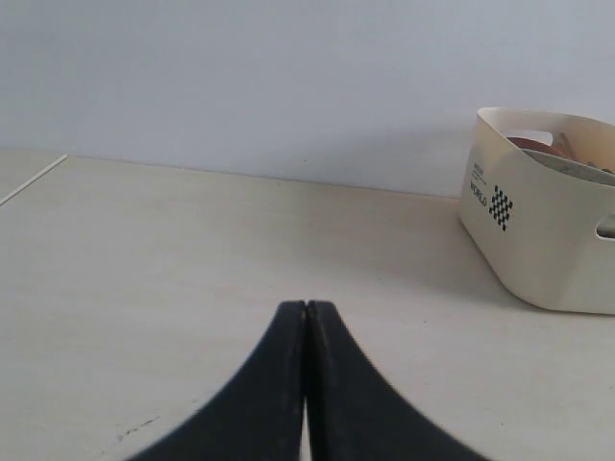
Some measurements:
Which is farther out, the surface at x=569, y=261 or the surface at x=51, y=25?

surface at x=51, y=25

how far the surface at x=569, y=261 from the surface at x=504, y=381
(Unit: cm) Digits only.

12.8

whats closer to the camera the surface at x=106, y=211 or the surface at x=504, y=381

surface at x=504, y=381

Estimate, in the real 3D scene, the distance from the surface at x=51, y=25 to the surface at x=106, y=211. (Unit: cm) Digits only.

24.5

